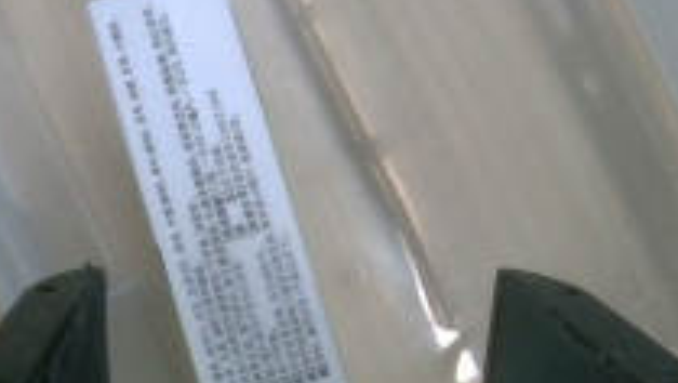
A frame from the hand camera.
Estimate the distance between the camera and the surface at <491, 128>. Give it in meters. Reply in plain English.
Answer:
Looking through the camera, the surface at <491, 128> is about 0.248 m away.
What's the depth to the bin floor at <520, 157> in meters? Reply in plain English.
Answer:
The bin floor at <520, 157> has a depth from the camera of 0.248 m.
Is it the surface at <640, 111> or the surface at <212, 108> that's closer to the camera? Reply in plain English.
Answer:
From the camera's viewpoint, the closer of the surface at <640, 111> and the surface at <212, 108> is the surface at <212, 108>.
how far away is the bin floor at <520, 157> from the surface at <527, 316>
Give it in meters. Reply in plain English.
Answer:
Straight-line distance, the surface at <527, 316> to the bin floor at <520, 157>: 0.158 m.
